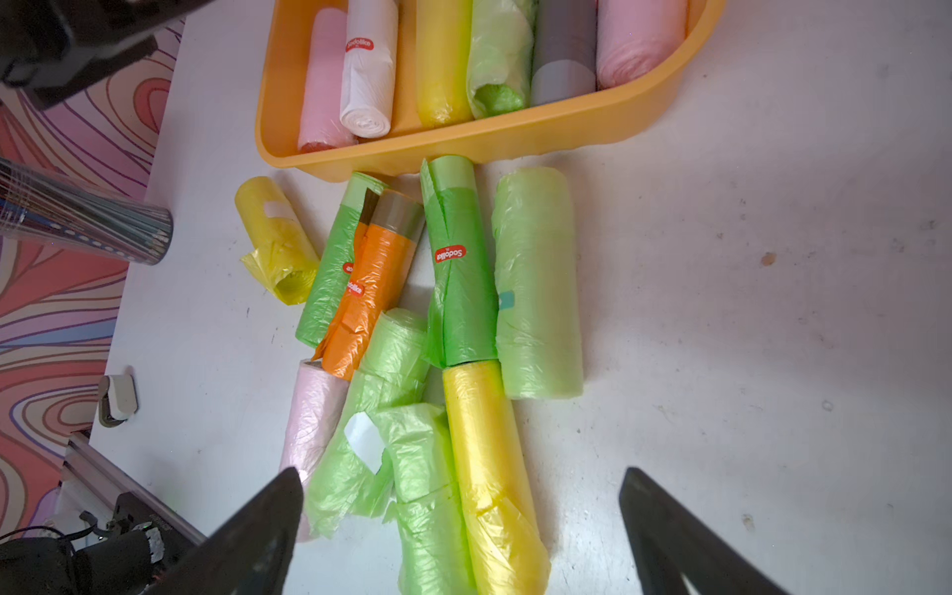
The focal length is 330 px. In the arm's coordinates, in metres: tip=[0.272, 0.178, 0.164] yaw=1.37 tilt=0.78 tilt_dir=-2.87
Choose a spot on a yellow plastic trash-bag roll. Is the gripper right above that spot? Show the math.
Yellow plastic trash-bag roll: pixel (479, 412)
Going straight down, the gripper lands at: (552, 422)
Gap right in the picture ~ -0.040 m
Gap up in the picture ~ 0.008 m
Picture right, in the arm's axes = (cos(yaw), sin(yaw)) = (cos(1.37), sin(1.37)) = (0.199, 0.980)
Picture up, in the arm's axes = (-sin(yaw), cos(yaw)) = (-0.980, 0.199)
Move = gap right * picture right + gap up * picture up = -0.040 * (0.199, 0.980) + 0.008 * (-0.980, 0.199) = (-0.016, -0.038) m
Target = tip + move = (0.272, 0.178) + (-0.016, -0.038) = (0.256, 0.140) m
Length of the move = sqrt((-0.016)**2 + (-0.038)**2) = 0.041 m
Lined up (within 0.02 m)? 0.041 >= 0.02, so no
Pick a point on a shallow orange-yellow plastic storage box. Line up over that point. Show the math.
Shallow orange-yellow plastic storage box: pixel (464, 142)
Going straight down, the gripper lands at: (552, 422)
Gap right in the picture ~ -0.040 m
Gap up in the picture ~ 0.177 m
Picture right, in the arm's axes = (cos(yaw), sin(yaw)) = (cos(1.37), sin(1.37)) = (0.199, 0.980)
Picture up, in the arm's axes = (-sin(yaw), cos(yaw)) = (-0.980, 0.199)
Move = gap right * picture right + gap up * picture up = -0.040 * (0.199, 0.980) + 0.177 * (-0.980, 0.199) = (-0.181, -0.004) m
Target = tip + move = (0.272, 0.178) + (-0.181, -0.004) = (0.091, 0.174) m
Length of the move = sqrt((-0.181)**2 + (-0.004)**2) = 0.181 m
Already lined up (within 0.02 m)? 0.181 >= 0.02, so no
